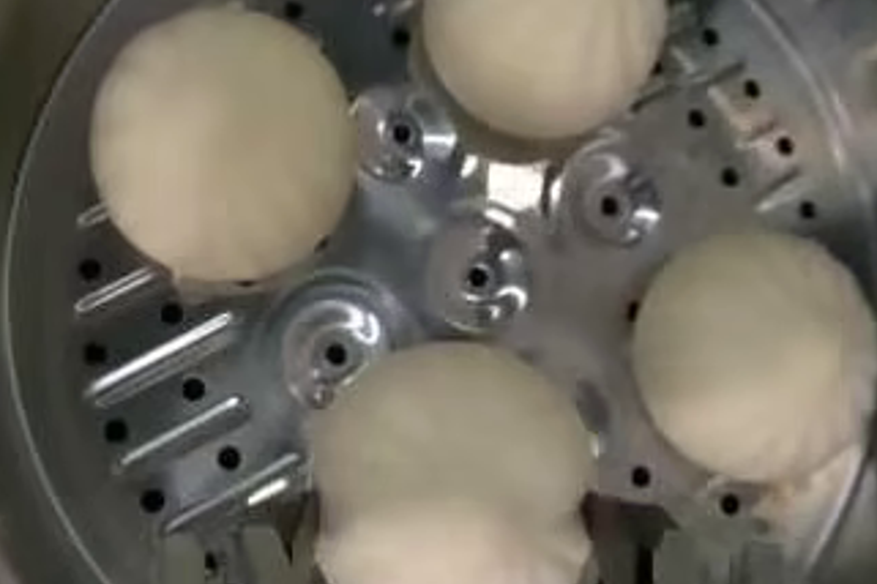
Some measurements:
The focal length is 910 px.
Please work out how wide the others seen at x=225, y=143 is.
0.070 m.
Estimate how far from the lens the others seen at x=225, y=143 is.
0.229 m.
